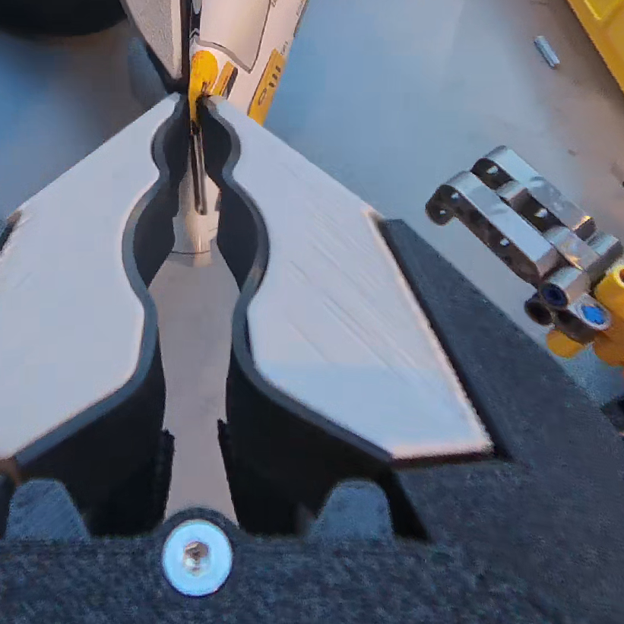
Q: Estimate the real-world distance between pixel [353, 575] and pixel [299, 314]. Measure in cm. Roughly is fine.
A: 3
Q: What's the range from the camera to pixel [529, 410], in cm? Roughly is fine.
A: 8
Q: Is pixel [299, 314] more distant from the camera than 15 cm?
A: No.
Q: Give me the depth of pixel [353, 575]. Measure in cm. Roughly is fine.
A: 6
